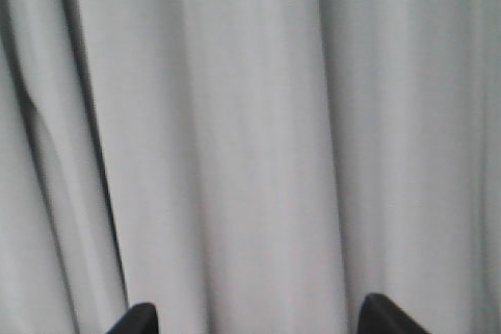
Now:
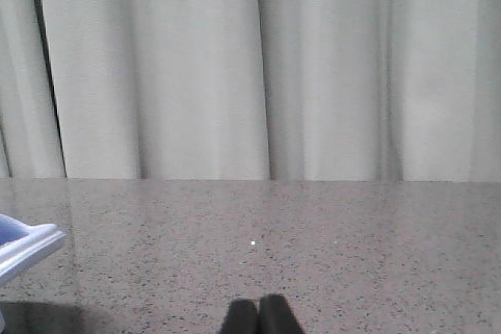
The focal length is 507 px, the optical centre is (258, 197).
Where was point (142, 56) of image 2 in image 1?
[207, 209]
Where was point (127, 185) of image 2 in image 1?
out of view
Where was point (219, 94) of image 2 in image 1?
[291, 253]
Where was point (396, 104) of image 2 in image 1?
[492, 256]
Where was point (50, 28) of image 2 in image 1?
[112, 195]
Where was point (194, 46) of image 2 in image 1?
[262, 201]
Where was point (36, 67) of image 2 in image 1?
[99, 230]
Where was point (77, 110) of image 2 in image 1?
[142, 271]
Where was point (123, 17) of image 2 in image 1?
[185, 175]
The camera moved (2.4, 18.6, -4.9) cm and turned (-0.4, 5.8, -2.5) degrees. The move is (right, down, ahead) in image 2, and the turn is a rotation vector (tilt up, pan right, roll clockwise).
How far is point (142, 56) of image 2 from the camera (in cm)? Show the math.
In image 1: (207, 209)
Lens distortion: small
Corrected for the turn = (207, 209) rotated by (0.4, -5.8, 2.5) degrees = (154, 202)
Shift in y = 202 - 56 = 146 px
Pixels from centre = 202 - 197 = 5 px
Depth = (focal length · move down - pixels from centre · move ahead) / shift = (507 · 18.6 - 5 · (-4.9)) / 146 = (9430.2 - (-24.5)) / 146 = 9454.7 / 146 = 64.8 cm
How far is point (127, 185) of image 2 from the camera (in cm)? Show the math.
In image 1: out of view, so can't triangulate
Estimated depth ≈ 63.8 cm
